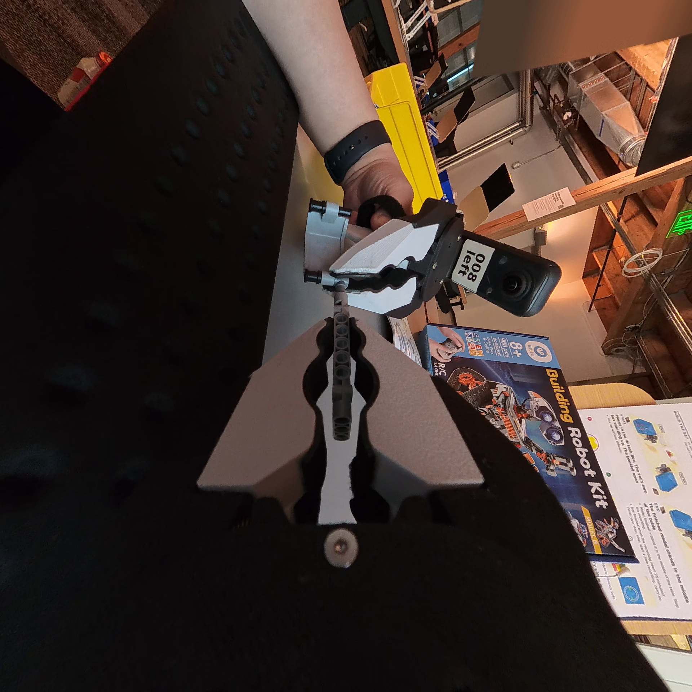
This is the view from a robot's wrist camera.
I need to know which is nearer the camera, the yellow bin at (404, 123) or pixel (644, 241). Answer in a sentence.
For the yellow bin at (404, 123) versus pixel (644, 241), closer to the camera is the yellow bin at (404, 123).
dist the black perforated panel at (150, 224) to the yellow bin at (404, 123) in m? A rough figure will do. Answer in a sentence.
Taking depth into account, the black perforated panel at (150, 224) and the yellow bin at (404, 123) are 0.40m apart.
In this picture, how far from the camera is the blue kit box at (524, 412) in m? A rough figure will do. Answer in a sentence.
The blue kit box at (524, 412) appears at a camera distance of 0.43m.
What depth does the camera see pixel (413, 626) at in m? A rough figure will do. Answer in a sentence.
From the lens, pixel (413, 626) is about 0.04m away.
